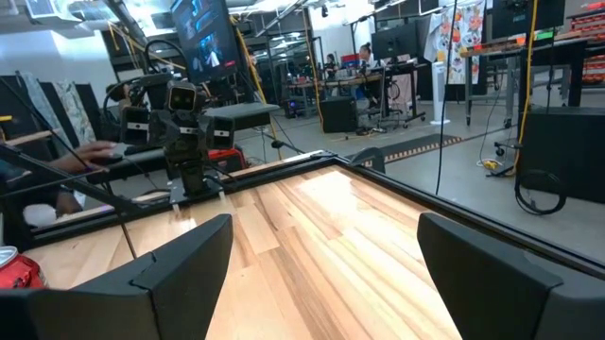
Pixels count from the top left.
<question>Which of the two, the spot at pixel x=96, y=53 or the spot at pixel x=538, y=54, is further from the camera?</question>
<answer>The spot at pixel x=96, y=53.</answer>
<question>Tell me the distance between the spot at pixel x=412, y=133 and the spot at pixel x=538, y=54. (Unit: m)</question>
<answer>2.01 metres.</answer>
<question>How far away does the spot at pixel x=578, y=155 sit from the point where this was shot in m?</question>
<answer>1.88 metres.</answer>
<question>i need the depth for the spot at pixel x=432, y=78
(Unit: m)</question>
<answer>4.94 metres.</answer>
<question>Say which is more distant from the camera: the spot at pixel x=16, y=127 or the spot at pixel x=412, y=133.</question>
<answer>The spot at pixel x=412, y=133.</answer>
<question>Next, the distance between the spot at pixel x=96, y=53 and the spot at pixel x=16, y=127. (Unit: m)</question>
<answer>2.36 metres.</answer>
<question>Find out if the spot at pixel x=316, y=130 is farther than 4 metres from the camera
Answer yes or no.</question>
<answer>Yes.</answer>
